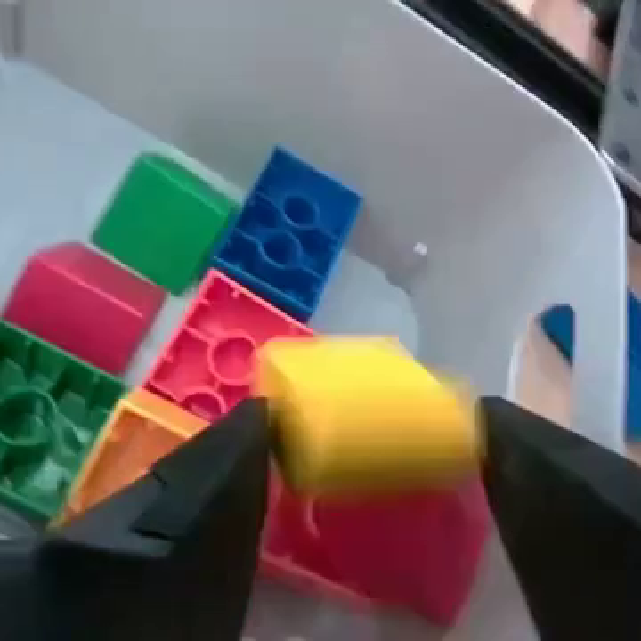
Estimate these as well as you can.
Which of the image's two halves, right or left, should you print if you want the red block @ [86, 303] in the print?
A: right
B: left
B
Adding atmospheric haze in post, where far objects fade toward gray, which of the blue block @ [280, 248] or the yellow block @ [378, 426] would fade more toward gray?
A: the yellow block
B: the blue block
B
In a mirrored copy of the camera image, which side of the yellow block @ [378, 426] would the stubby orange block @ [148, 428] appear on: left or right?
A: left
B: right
B
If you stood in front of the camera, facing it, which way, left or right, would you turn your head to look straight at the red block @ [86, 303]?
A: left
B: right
B
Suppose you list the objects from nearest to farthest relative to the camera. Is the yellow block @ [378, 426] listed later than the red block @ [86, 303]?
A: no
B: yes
A
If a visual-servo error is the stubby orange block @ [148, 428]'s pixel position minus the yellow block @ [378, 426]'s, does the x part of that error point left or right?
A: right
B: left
B
